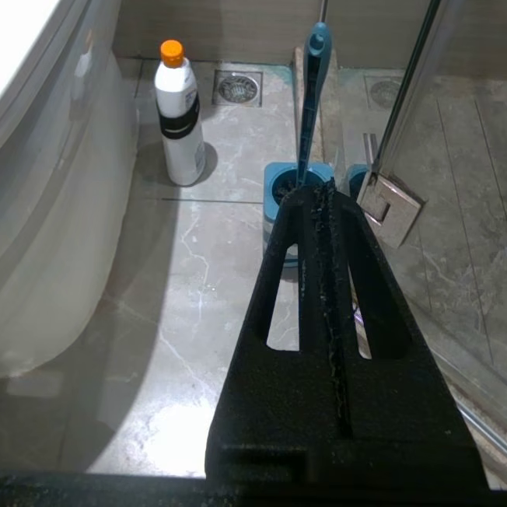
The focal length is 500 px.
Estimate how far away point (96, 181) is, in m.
0.691
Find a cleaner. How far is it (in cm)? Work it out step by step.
Location: (178, 105)
Endpoints: (160, 115), (199, 109)
Size in pixels = sqrt((199 - 160)^2 + (115 - 109)^2) = 39 px
True size: about 5.7 cm
Depth = focal length * true size / size in pixels = 500 * 5.7 / 39 = 73.1 cm
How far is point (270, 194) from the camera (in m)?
0.640
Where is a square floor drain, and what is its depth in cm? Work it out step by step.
Location: (237, 92)
Endpoints: (215, 87), (261, 89)
Size in pixels = sqrt((261 - 215)^2 + (89 - 87)^2) = 46 px
True size: about 8.4 cm
Depth = focal length * true size / size in pixels = 500 * 8.4 / 46 = 91.3 cm
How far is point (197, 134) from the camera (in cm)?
74.4
